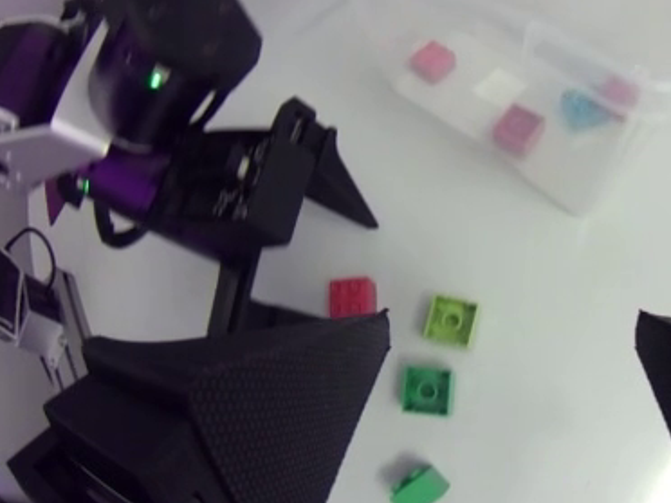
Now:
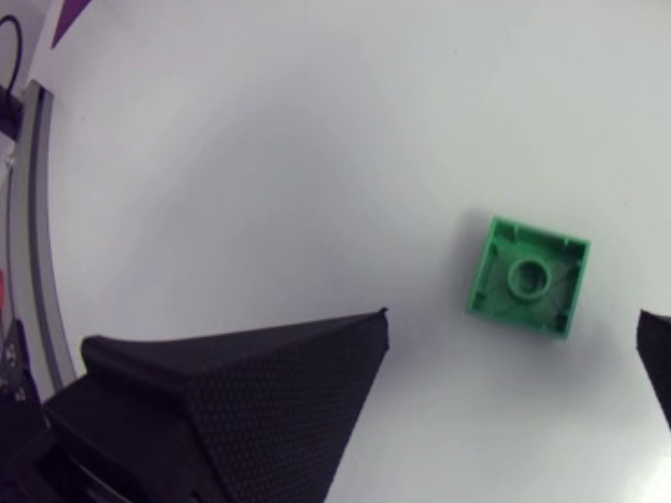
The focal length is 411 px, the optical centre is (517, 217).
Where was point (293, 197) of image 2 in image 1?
hidden
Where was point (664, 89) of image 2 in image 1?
[495, 261]
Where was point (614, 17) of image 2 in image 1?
[461, 214]
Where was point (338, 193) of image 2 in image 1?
hidden
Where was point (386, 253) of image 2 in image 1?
hidden
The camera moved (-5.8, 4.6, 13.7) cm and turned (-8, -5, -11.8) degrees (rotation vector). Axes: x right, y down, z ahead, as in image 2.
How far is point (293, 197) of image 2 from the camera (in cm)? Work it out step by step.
In image 1: hidden, so can't triangulate
Depth by eye ≈ 15.4 cm
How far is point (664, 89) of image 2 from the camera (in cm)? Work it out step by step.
In image 1: (495, 261)
Lens distortion: too large to triangulate
Depth by eye ≈ 17.0 cm
